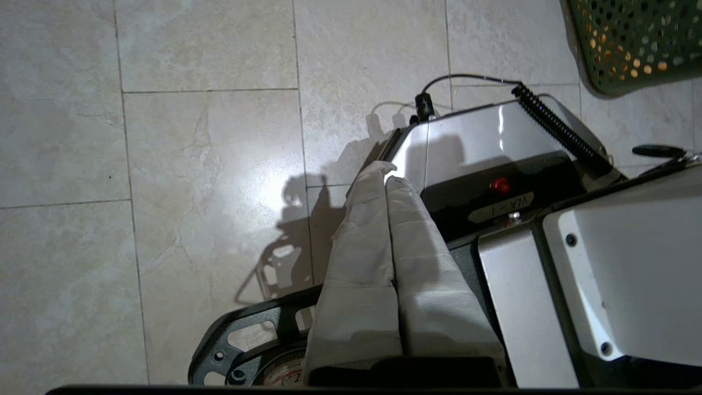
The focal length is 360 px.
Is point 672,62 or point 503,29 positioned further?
point 503,29

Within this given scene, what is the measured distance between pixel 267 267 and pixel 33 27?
2.089 ft

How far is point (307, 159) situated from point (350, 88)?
17.9 cm

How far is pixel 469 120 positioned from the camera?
541 millimetres

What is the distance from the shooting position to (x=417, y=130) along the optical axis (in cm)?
52.9

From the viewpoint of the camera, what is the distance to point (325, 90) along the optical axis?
2.511 feet

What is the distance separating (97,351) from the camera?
701mm

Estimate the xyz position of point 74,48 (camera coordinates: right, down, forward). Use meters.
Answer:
(-0.534, -0.292, 0.686)

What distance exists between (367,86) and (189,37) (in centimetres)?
37.6

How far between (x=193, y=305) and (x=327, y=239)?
0.305 meters

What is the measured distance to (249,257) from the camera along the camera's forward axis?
746 millimetres

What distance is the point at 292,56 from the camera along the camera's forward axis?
29.64 inches

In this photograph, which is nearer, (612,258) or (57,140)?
(612,258)

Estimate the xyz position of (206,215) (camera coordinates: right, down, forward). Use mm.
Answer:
(-296, 33, 731)

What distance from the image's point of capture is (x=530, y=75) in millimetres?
844

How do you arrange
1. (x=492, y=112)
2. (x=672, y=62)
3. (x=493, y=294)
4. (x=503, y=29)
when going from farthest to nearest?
1. (x=503, y=29)
2. (x=672, y=62)
3. (x=492, y=112)
4. (x=493, y=294)

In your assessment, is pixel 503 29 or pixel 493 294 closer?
pixel 493 294

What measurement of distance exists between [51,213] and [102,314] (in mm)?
220

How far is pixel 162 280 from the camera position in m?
0.719

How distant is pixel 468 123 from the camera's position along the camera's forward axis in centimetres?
54.0

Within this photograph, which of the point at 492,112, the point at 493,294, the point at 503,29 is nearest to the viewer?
the point at 493,294

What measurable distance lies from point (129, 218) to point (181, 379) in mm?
346

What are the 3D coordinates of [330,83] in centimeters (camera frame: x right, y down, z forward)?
(-4.3, -24.9, 76.7)
